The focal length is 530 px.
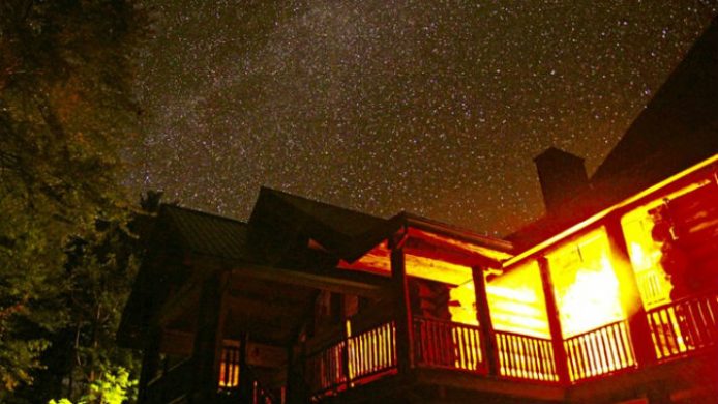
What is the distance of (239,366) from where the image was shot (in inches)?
528

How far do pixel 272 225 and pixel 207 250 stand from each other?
167 inches

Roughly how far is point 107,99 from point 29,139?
2753 mm

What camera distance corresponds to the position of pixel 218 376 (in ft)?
39.7

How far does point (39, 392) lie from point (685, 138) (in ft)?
106

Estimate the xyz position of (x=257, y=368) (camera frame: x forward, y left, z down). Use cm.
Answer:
(1833, 350, 570)

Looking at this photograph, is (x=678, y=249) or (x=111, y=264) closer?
(x=678, y=249)

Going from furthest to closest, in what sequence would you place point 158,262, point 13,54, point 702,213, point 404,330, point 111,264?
point 111,264 → point 158,262 → point 13,54 → point 702,213 → point 404,330

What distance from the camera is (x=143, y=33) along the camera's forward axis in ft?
54.9

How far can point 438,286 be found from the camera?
612 inches

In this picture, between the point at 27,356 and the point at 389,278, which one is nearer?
the point at 389,278

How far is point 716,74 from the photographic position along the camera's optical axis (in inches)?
569

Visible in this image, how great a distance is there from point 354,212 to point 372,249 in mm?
6377

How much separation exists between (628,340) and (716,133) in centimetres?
433

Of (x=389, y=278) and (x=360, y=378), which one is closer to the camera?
(x=360, y=378)

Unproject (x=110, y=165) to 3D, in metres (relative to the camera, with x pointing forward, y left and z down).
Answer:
(15.79, 7.35, -1.09)

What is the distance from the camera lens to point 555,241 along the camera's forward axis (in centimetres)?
1262

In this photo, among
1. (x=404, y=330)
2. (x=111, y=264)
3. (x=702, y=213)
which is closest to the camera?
(x=404, y=330)

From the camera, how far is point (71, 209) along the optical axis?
16.0 m

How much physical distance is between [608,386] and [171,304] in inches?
437

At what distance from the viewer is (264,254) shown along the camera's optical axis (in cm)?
1470

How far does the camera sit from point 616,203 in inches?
443

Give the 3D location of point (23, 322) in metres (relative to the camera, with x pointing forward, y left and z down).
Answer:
(28.61, 17.98, 6.45)
